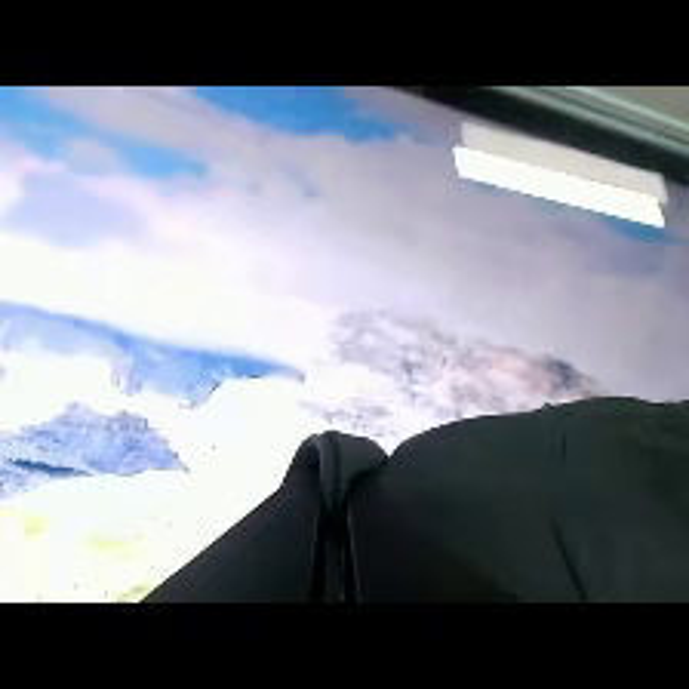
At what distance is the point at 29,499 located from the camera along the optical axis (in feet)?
1.528

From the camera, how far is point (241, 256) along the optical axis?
61.9 centimetres

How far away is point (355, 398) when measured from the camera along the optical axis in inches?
23.38

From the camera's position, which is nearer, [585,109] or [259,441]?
[259,441]

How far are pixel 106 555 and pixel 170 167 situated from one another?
1.098ft

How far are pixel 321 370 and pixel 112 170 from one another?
0.791 ft

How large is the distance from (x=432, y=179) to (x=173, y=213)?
269mm

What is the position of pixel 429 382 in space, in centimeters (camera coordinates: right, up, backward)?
(9.1, -2.1, -62.6)

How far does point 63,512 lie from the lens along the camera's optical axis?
469mm

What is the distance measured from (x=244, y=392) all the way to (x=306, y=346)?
0.071 m

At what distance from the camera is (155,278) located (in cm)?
58.1

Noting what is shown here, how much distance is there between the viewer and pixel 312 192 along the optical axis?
0.677 metres

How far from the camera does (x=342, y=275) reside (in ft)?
2.121

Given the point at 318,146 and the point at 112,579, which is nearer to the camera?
the point at 112,579

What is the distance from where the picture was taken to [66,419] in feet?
1.624

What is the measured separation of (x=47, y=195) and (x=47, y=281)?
8.0 centimetres

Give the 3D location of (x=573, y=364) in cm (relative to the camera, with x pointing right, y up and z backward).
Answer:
(23.6, -0.6, -69.1)

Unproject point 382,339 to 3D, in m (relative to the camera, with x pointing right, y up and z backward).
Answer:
(0.053, 0.015, -0.630)

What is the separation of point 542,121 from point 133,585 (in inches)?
26.22

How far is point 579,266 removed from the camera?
0.752m

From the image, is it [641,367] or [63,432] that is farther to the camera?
[641,367]
